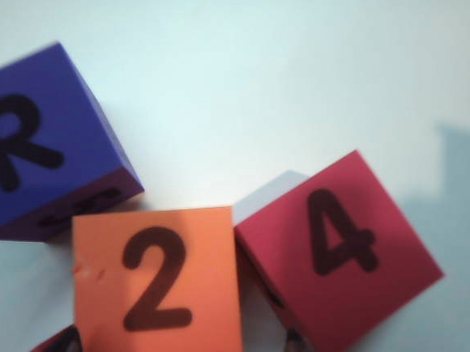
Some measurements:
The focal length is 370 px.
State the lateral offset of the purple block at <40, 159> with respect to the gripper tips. Left by 4.8 cm
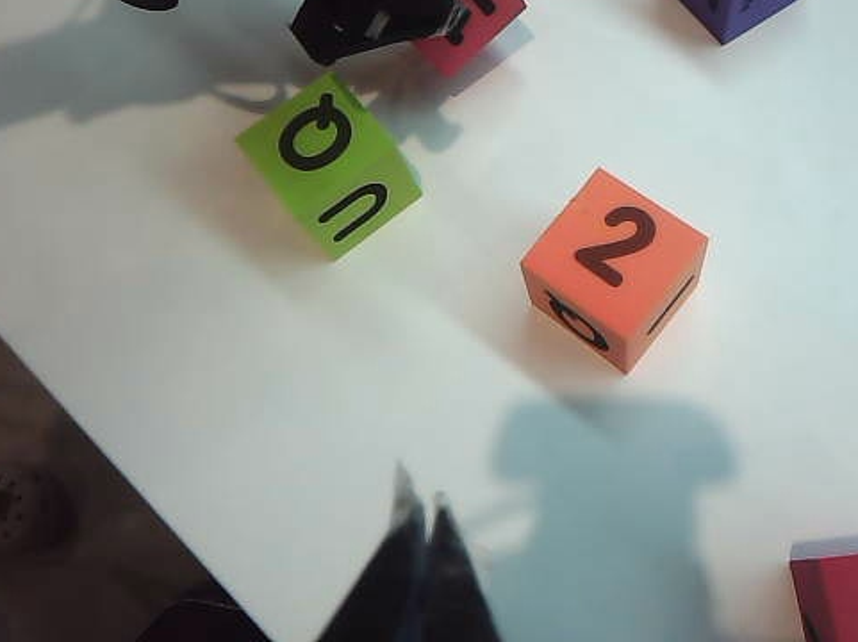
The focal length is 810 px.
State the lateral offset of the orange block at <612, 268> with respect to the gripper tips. Right by 4.6 cm
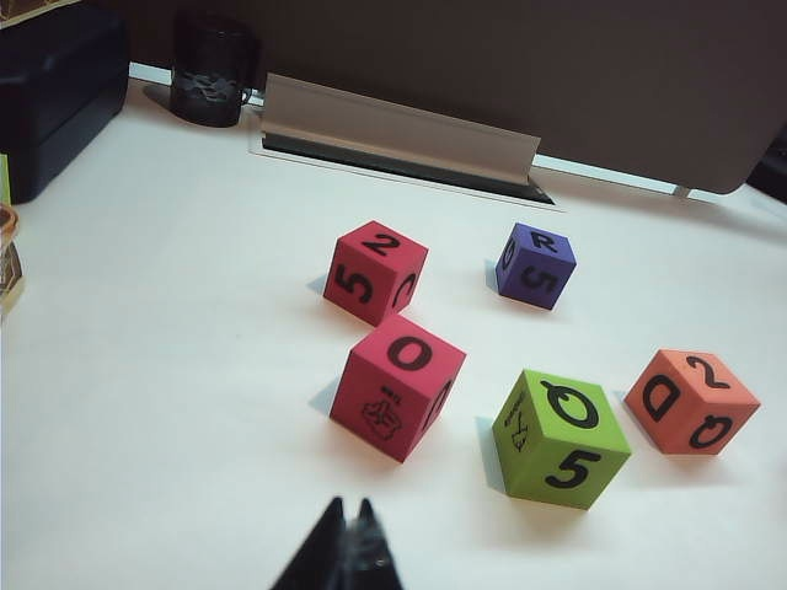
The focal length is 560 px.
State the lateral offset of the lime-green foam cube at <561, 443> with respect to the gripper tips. Right by 8.8 cm
